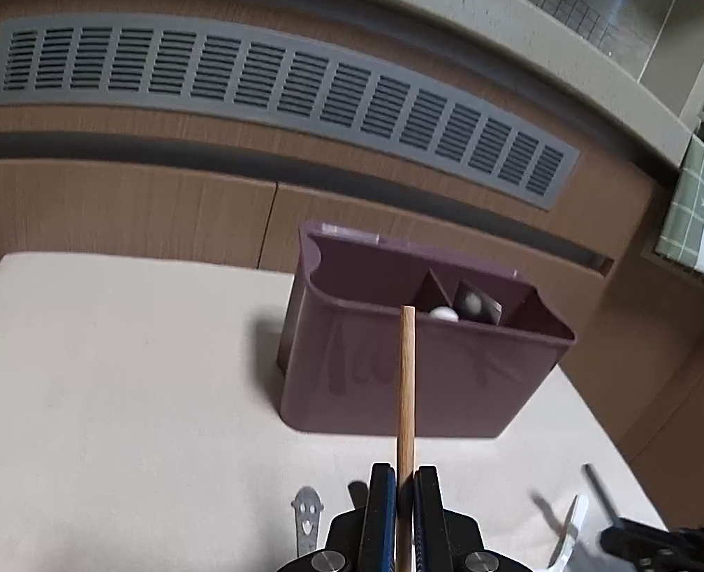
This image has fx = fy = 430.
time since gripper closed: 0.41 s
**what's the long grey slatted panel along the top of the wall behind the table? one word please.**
vent

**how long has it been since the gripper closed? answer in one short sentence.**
it's been 0.41 s since the gripper closed.

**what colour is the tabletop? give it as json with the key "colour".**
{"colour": "white"}

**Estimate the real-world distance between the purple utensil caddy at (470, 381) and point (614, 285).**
approx. 16.1 inches

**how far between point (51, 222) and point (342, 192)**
approx. 11.3 inches

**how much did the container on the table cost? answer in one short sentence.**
i can't tell its price from a photo.

